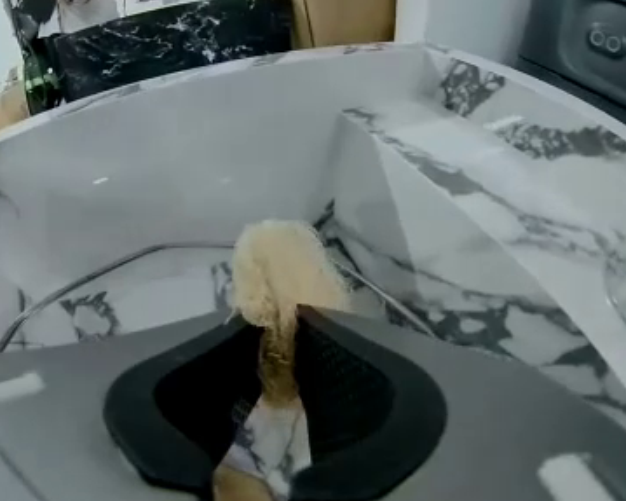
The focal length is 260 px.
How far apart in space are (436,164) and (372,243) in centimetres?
8.7

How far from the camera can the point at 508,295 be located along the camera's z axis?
10.3 centimetres

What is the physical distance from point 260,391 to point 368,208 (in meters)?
0.135

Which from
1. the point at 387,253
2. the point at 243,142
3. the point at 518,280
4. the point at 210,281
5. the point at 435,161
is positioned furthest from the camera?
the point at 210,281

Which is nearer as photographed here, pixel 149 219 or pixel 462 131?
pixel 462 131

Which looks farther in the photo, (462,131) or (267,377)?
(462,131)

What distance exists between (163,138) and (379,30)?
0.581m

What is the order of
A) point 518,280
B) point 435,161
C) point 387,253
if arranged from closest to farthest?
point 518,280
point 435,161
point 387,253

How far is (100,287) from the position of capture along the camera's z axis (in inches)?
8.25

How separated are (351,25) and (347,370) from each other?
619 millimetres

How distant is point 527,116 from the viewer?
0.401ft

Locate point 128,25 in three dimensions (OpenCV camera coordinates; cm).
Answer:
(-36.0, -41.7, 31.4)

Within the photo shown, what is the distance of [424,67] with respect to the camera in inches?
6.53

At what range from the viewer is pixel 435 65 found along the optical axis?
161 millimetres

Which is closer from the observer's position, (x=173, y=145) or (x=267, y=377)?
(x=267, y=377)

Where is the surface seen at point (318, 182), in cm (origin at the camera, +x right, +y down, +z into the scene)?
(0.5, -5.7, 21.8)

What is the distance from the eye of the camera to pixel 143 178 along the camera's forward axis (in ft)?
0.488

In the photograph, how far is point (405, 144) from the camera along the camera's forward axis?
0.467ft

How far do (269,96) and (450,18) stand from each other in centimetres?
52.9

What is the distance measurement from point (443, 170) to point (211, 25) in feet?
1.815

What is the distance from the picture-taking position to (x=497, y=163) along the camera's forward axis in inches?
5.09

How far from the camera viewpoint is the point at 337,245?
0.264 meters

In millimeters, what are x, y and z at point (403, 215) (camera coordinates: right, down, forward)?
(54, -19, 154)
